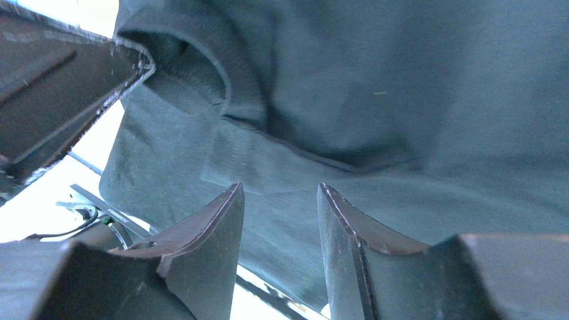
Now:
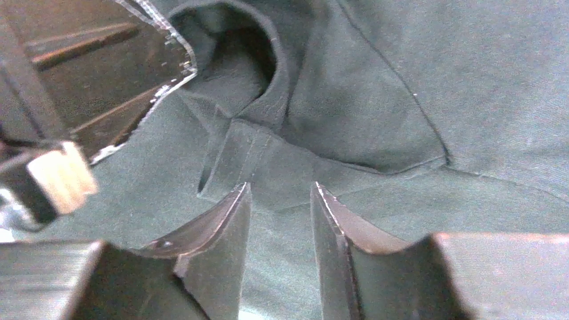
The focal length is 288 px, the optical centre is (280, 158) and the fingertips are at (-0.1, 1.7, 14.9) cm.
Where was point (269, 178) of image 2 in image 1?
[259, 167]
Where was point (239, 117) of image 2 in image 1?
[222, 116]
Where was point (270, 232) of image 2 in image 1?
[273, 209]
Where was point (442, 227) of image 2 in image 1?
[429, 222]
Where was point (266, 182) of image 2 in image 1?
[258, 171]
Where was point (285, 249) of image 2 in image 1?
[286, 226]
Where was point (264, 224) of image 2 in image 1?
[266, 202]
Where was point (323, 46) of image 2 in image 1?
[287, 50]
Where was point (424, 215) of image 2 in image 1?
[411, 211]
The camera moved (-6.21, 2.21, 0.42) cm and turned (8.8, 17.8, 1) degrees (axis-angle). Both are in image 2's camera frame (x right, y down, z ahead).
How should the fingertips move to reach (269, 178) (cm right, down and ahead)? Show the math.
Match in image 1: (259, 167)
Lens distortion: small
Without the rotation = (259, 167) rotated by (-8.8, -17.8, -1) degrees = (163, 216)
Disparity in x = 163 - 269 = -106 px
Pixels from centre = 163 - 280 = -117 px
Depth = (focal length · move right - pixels from centre · move ahead) / disparity = (288 · (-6.21) - (-117) · 0.42) / (-106) = (-1788.48 - (-49.14)) / (-106) = -1739.34 / (-106) = 16.4 cm
Right of the camera = (x - centre x) · depth / focal length = (269 - 280) · 16.4 / 288 = -0.6 cm
Down from the camera = (y - centre y) · depth / focal length = (178 - 158) · 16.4 / 288 = 1.1 cm
Offset = (right, down, depth) - fingertips = (-0.6, 1.1, 16.4) - (-0.1, 1.7, 14.9) = (-0.5, -0.6, 1.5) cm
Between the fingers? maybe
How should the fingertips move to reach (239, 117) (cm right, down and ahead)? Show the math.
Match in image 1: (222, 116)
Lens distortion: small
Without the rotation = (222, 116) rotated by (-8.8, -17.8, -1) degrees = (120, 160)
Disparity in x = 120 - 239 = -119 px
Pixels from centre = 120 - 280 = -160 px
Depth = (focal length · move right - pixels from centre · move ahead) / disparity = (288 · (-6.21) - (-160) · 0.42) / (-119) = (-1788.48 - (-67.2)) / (-119) = -1721.28 / (-119) = 14.5 cm
Right of the camera = (x - centre x) · depth / focal length = (239 - 280) · 14.5 / 288 = -2.1 cm
Down from the camera = (y - centre y) · depth / focal length = (117 - 158) · 14.5 / 288 = -2.1 cm
Offset = (right, down, depth) - fingertips = (-2.1, -2.1, 14.5) - (-0.1, 1.7, 14.9) = (-2.0, -3.8, -0.4) cm
Between the fingers? no
